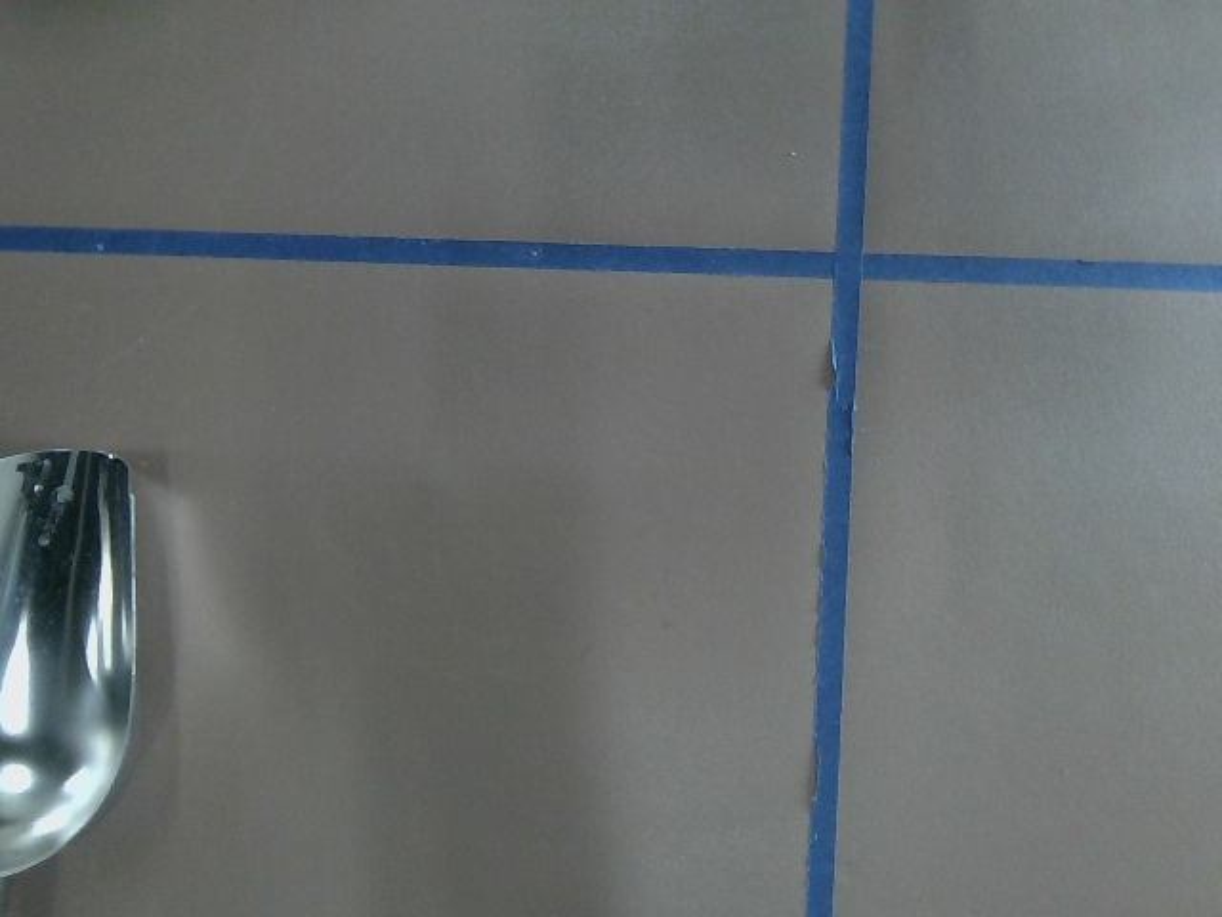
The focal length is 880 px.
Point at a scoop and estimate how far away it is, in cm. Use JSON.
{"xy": [48, 650], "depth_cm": 32.7}
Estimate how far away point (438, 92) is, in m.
0.339
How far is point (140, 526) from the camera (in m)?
0.345
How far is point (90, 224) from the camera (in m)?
0.344
